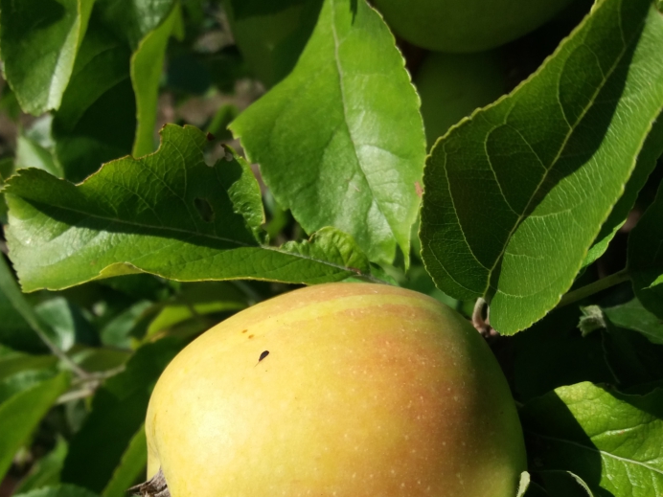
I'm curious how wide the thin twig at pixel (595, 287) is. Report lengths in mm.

2 mm

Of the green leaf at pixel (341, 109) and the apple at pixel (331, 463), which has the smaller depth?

The apple

